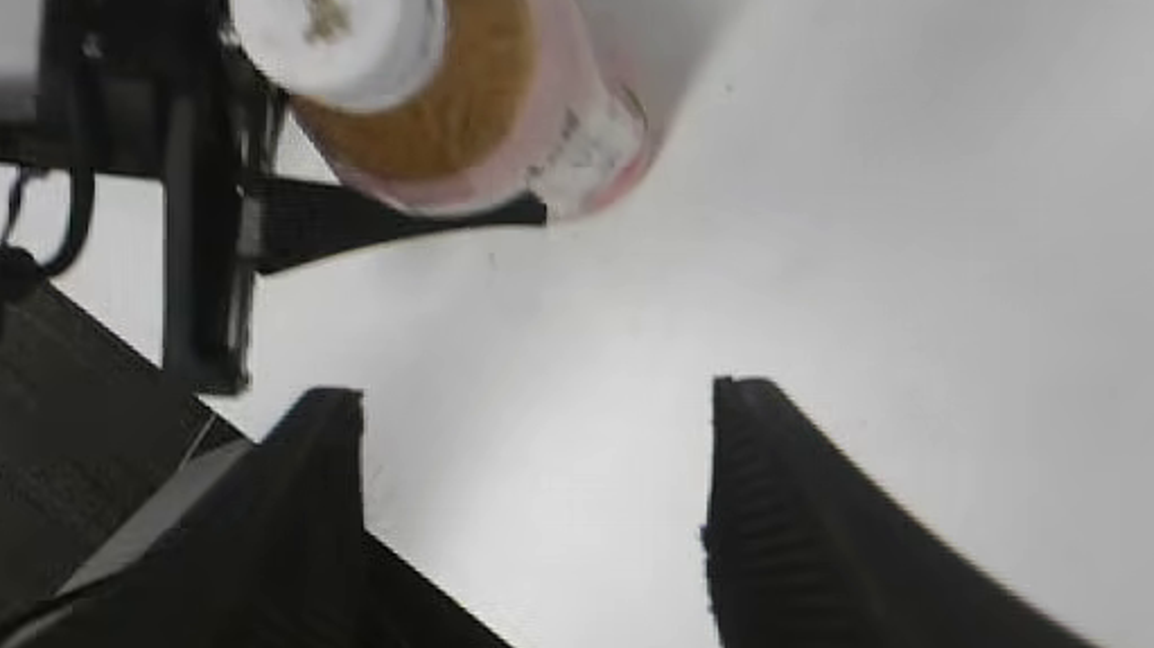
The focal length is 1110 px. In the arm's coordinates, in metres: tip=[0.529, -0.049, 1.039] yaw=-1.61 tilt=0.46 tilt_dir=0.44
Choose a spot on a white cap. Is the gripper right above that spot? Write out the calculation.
White cap: pixel (339, 10)
Spot straight below the gripper: (696, 290)
Error right in the image ≈ -0.043 m
Error up in the image ≈ 0.060 m
Image right, in the arm's axes = (cos(yaw), sin(yaw)) = (cos(-1.61), sin(-1.61)) = (-0.039, -0.999)
Image up, in the arm's axes = (-sin(yaw), cos(yaw)) = (0.999, -0.039)
Move = error right · image right + error up · image up = -0.043 · (-0.039, -0.999) + 0.060 · (0.999, -0.039) = (0.062, 0.041) m
Goal = tip + move = (0.529, -0.049) + (0.062, 0.041) = (0.591, -0.008) m
Distance to move = √(0.062² + 0.041²) = 0.074 m
Lined up (within 0.02 m)? 0.074 ≥ 0.02, so no
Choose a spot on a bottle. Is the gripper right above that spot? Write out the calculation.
Bottle: pixel (430, 50)
Spot straight below the gripper: (696, 290)
Error right in the image ≈ -0.034 m
Error up in the image ≈ 0.057 m
Image right, in the arm's axes = (cos(yaw), sin(yaw)) = (cos(-1.61), sin(-1.61)) = (-0.039, -0.999)
Image up, in the arm's axes = (-sin(yaw), cos(yaw)) = (0.999, -0.039)
Move = error right · image right + error up · image up = -0.034 · (-0.039, -0.999) + 0.057 · (0.999, -0.039) = (0.058, 0.032) m
Goal = tip + move = (0.529, -0.049) + (0.058, 0.032) = (0.587, -0.017) m
Distance to move = √(0.058² + 0.032²) = 0.066 m
Lined up (within 0.02 m)? 0.066 ≥ 0.02, so no
